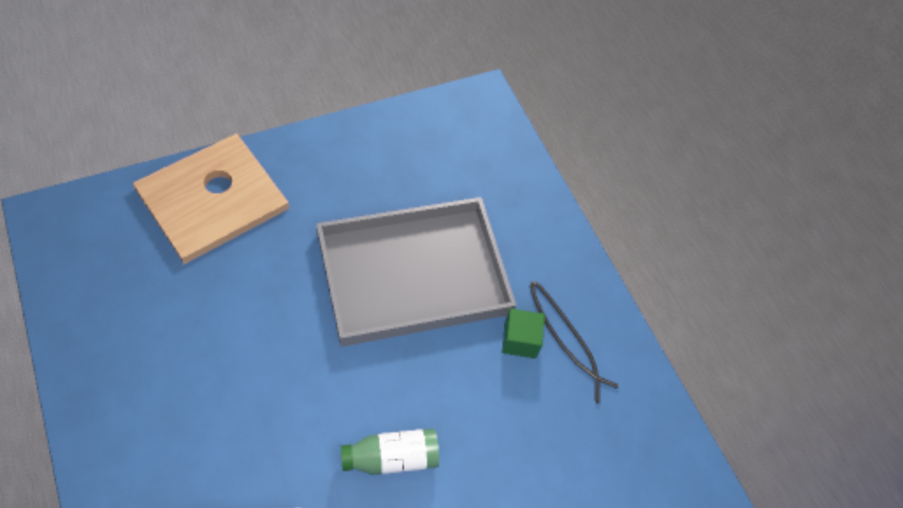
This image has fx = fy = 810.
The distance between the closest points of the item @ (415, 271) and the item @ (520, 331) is 9 mm.
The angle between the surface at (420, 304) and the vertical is 90 degrees.
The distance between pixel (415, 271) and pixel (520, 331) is 174 mm.
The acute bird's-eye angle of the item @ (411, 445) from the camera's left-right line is 9 degrees.
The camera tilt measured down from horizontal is 60 degrees.
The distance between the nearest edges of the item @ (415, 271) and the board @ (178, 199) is 58 mm.
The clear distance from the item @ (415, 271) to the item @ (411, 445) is 130 mm.
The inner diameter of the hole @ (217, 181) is 40 mm.
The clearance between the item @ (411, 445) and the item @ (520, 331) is 145 mm.
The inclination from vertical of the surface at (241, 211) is 90 degrees.
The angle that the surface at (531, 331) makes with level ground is 0 degrees.
